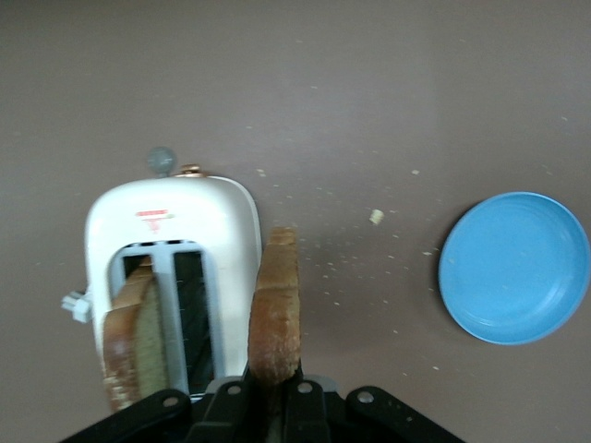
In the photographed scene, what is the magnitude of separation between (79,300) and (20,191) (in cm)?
15.4

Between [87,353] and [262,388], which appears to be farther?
[87,353]

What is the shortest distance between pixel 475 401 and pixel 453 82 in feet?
1.42

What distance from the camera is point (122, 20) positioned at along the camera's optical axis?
419mm

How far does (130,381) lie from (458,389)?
0.44 m

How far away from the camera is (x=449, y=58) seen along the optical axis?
0.44 m

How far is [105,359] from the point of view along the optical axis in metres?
0.23

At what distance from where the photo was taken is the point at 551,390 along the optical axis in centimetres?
49.9

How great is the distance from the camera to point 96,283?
293 mm

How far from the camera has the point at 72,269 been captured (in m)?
0.45

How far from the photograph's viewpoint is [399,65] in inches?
17.33

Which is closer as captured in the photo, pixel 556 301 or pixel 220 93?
pixel 220 93

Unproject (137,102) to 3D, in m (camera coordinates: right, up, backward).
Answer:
(-0.196, 0.149, -0.430)

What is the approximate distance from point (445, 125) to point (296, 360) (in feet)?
1.35

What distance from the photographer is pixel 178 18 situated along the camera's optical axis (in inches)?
16.60

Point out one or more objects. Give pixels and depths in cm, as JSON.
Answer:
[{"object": "toaster", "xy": [175, 221], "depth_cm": 28.8}, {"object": "held slice", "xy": [274, 315], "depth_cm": 12.2}]

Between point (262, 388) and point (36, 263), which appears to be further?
point (36, 263)

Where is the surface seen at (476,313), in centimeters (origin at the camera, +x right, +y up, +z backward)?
(23.7, -11.7, -47.4)
